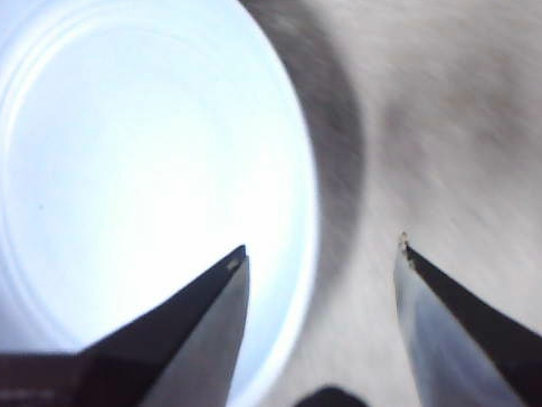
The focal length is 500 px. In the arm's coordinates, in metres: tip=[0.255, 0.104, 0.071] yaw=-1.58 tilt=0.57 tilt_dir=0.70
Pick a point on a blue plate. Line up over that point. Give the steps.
Blue plate: at (125, 140)
Where the gripper would land: (388, 252)
Offset right in the picture ≈ -0.115 m
Offset up in the picture ≈ 0.041 m
Picture right, in the arm's axes = (cos(yaw), sin(yaw)) = (cos(-1.58), sin(-1.58)) = (-0.009, -1.000)
Picture up, in the arm's axes = (-sin(yaw), cos(yaw)) = (1.000, -0.009)
Move = offset right * picture right + offset up * picture up = -0.115 * (-0.009, -1.000) + 0.041 * (1.000, -0.009) = (0.042, 0.115) m
New position = tip + move = (0.255, 0.104) + (0.042, 0.115) = (0.297, 0.219) m
Distance to move = sqrt(0.042^2 + 0.115^2) = 0.122 m
Lined up already (within 0.02 m)? 0.122 >= 0.02, so no
